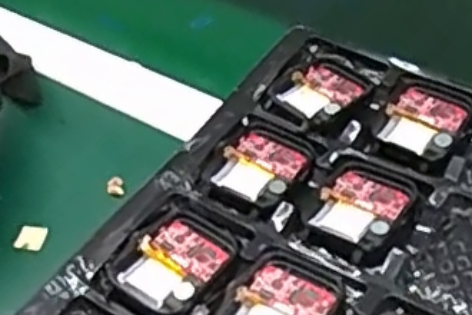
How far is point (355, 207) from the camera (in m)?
0.32
